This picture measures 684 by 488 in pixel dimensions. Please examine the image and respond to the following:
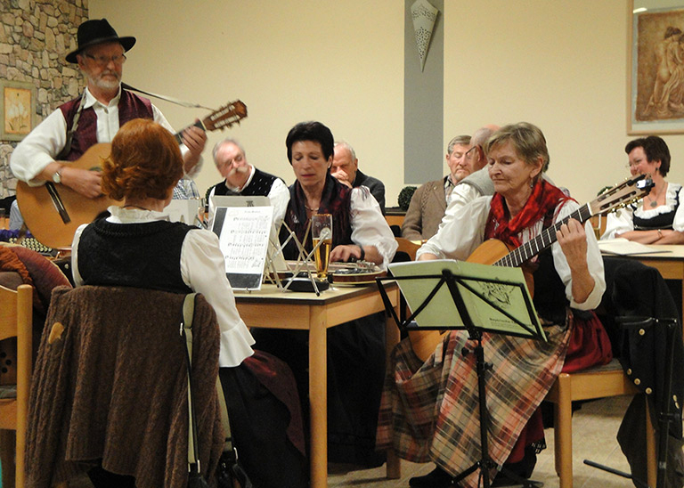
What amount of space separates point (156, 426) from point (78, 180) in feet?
5.60

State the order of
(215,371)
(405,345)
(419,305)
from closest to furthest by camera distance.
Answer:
(215,371)
(419,305)
(405,345)

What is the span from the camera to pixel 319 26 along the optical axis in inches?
302

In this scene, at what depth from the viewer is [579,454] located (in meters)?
3.26

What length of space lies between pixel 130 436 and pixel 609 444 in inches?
89.4

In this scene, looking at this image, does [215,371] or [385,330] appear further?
[385,330]

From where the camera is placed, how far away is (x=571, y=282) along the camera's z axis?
104 inches

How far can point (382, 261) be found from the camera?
3463 mm

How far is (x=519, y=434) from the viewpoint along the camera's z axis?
257cm

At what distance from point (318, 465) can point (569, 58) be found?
521 centimetres

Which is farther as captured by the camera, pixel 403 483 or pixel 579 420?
pixel 579 420

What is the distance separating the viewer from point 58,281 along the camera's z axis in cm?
238

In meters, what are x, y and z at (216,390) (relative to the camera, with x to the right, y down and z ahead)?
(-0.32, 0.38, 2.01)

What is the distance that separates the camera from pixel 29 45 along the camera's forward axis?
7.82m

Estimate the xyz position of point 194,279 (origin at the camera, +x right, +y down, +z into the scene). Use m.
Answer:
(-0.37, 0.09, 1.97)

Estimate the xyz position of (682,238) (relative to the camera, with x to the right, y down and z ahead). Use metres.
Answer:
(2.00, -0.03, 4.55)

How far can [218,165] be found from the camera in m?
5.33

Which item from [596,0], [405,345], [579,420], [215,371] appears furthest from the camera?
[596,0]

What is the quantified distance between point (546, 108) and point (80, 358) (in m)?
5.55

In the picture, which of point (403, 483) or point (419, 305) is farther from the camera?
point (403, 483)

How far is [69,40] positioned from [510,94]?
4811 mm

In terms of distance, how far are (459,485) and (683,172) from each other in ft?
15.0

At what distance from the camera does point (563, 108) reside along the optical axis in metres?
6.68
